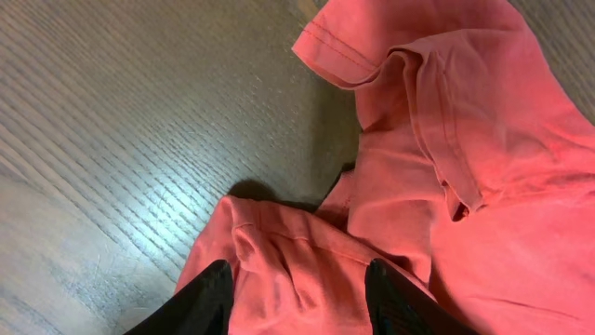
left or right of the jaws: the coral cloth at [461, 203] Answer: I'd say right.
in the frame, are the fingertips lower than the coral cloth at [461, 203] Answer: Yep.
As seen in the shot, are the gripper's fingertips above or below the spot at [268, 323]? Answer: In the shot, the gripper's fingertips are above the spot at [268, 323].
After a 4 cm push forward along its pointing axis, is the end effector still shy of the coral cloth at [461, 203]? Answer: Yep
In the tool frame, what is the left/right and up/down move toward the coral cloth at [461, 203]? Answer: Move 9.4 cm right and 2.2 cm down.
